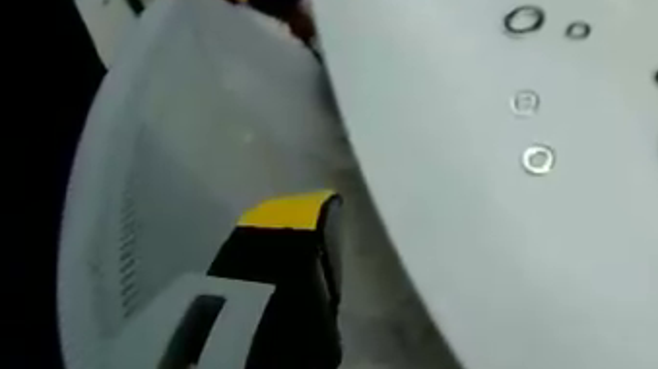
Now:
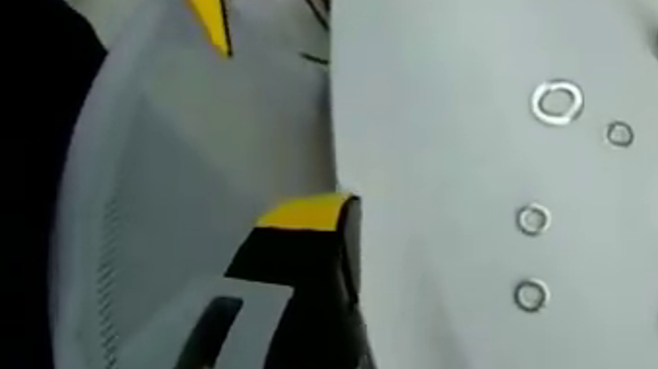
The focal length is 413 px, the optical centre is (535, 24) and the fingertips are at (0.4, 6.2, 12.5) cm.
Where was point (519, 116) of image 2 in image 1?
[493, 35]
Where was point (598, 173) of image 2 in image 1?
[569, 61]
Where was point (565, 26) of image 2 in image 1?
out of view
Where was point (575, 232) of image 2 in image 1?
[561, 105]
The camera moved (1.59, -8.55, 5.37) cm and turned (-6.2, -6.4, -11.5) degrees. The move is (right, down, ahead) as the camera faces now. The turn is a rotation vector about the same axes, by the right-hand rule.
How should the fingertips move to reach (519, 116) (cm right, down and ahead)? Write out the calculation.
In image 1: (493, 35)
Lens distortion: small
Corrected for the turn = (493, 35) rotated by (6.2, 6.4, 11.5) degrees = (542, -13)
Shift in y = -13 − 116 = -129 px
Pixels from centre = -13 − 24 = -37 px
Depth = (focal length × move down − pixels from centre × move ahead) ÷ shift = (413 × (-8.55) − (-37) × 5.37) ÷ (-129) = (-3531.15 − (-198.69)) ÷ (-129) = -3332.46 ÷ (-129) = 25.8 cm
Right of the camera = (x − centre x) × depth ÷ focal length = (519 − 535) × 25.8 ÷ 413 = -1.0 cm
Down from the camera = (y − centre y) × depth ÷ focal length = (116 − 24) × 25.8 ÷ 413 = 5.7 cm
From the fingertips = (right, down, depth) − fingertips = (-1.0, 5.7, 25.8) − (0.4, 6.2, 12.5) = (-1.4, -0.5, 13.3) cm
Between the fingers? no
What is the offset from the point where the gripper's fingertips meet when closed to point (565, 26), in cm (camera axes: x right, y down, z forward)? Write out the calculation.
In image 1: out of view, so can't triangulate
Depth by eye ≈ 31.5 cm
Right of the camera = (x − centre x) × depth ÷ focal length = (565 − 535) × 31.5 ÷ 413 = 2.3 cm
Down from the camera = (y − centre y) × depth ÷ focal length = (26 − 24) × 31.5 ÷ 413 = 0.2 cm
From the fingertips = (right, down, depth) − fingertips = (2.3, 0.2, 31.5) − (0.4, 6.2, 12.5) = (1.9, -6.0, 19.0) cm
Between the fingers? no
